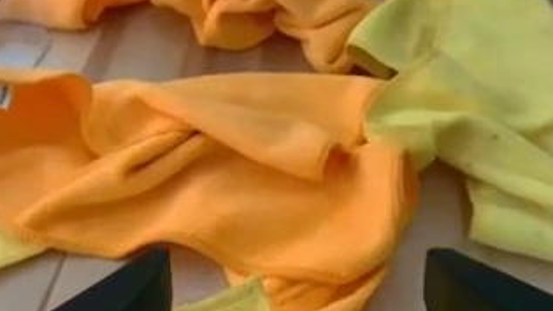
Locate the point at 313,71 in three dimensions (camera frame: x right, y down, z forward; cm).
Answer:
(2.6, -6.0, 41.4)

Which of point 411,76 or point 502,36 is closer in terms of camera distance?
point 411,76

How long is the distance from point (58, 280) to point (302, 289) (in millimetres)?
128

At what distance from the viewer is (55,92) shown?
0.323m

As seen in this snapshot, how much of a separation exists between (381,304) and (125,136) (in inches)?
6.93

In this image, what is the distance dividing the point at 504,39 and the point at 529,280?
7.96 inches

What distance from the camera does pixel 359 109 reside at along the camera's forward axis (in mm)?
345

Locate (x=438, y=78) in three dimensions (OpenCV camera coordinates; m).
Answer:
(0.091, -0.044, 0.329)

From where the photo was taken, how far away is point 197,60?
1.390ft

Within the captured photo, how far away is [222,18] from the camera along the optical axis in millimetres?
406

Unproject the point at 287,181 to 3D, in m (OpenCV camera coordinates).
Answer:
(0.005, 0.015, 0.317)

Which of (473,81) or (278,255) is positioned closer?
(278,255)

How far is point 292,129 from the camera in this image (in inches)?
12.70

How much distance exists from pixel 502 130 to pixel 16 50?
35.0 centimetres

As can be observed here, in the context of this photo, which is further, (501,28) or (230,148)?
(501,28)

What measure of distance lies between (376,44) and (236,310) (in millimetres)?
215

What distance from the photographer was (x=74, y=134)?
33.9 cm

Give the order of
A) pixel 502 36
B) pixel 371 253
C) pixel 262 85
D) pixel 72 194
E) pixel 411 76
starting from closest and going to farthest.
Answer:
pixel 371 253
pixel 72 194
pixel 411 76
pixel 262 85
pixel 502 36

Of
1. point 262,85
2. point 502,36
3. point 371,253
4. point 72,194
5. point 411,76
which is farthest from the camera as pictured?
point 502,36

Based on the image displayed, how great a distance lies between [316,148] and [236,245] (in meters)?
0.067

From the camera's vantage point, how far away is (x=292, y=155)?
0.308m

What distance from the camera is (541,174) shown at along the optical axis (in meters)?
0.311

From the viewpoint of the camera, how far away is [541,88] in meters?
0.362
